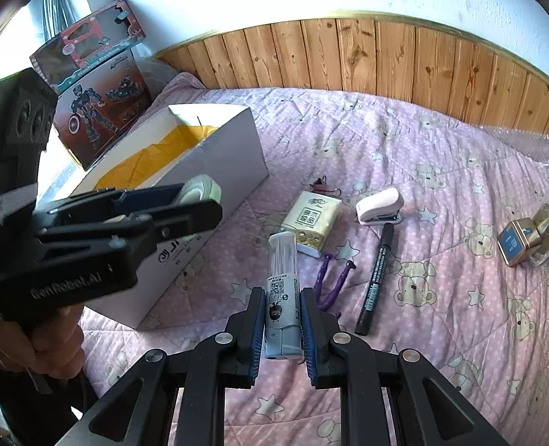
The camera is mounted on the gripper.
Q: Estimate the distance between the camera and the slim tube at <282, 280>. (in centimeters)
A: 12.1
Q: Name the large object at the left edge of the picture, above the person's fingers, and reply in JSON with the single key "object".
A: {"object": "black clamp"}
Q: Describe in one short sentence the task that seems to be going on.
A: A black gripper is picking up or holding a slim clear tube above a patterned cloth with small items scattered on it.
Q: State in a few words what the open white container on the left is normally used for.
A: Holding or storing things
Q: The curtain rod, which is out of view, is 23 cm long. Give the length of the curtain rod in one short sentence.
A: The curtain rod is 23 cm long.
